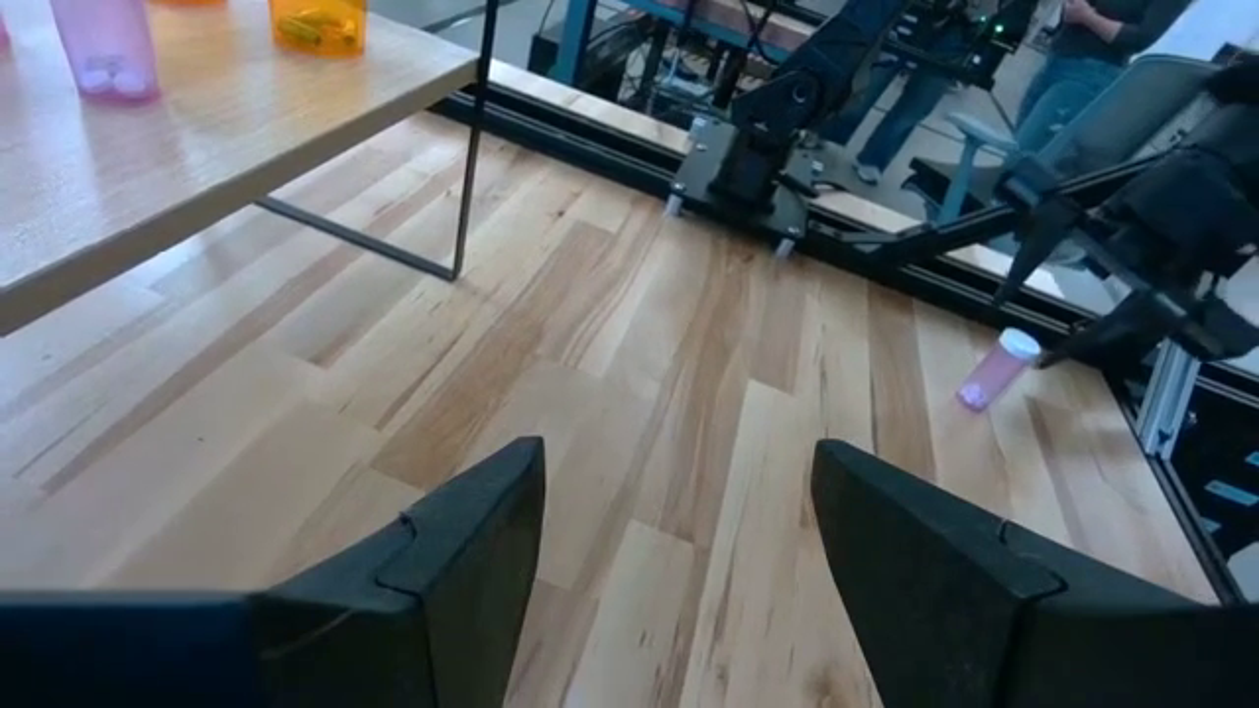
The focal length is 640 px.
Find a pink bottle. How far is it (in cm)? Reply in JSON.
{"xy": [1016, 351], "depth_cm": 44.0}
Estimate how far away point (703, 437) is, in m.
0.380
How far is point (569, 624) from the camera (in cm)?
27.5
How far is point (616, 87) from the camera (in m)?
2.294
